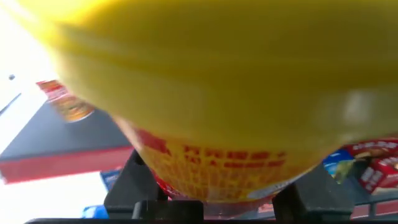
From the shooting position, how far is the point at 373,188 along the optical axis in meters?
0.642

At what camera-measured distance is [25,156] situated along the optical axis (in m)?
0.359

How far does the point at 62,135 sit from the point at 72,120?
0.129 ft

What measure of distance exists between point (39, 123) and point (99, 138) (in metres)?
0.149

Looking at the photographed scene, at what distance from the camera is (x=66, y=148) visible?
0.365 metres

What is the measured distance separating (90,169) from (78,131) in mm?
81

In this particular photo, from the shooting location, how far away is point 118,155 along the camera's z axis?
0.368 meters

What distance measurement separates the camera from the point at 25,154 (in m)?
0.359

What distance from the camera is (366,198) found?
0.644m

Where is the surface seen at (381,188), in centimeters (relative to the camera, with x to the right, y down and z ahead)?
(57.2, 23.6, 63.6)

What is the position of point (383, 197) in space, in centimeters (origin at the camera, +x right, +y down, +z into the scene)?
(57.4, 26.1, 63.2)

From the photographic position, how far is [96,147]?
0.365 metres

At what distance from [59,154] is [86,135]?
5.2 centimetres

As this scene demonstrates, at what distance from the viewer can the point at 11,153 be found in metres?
0.360

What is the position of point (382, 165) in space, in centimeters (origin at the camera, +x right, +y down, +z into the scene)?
(56.6, 16.2, 62.5)

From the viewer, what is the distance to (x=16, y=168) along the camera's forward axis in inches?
14.40

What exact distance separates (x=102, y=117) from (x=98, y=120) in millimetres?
10
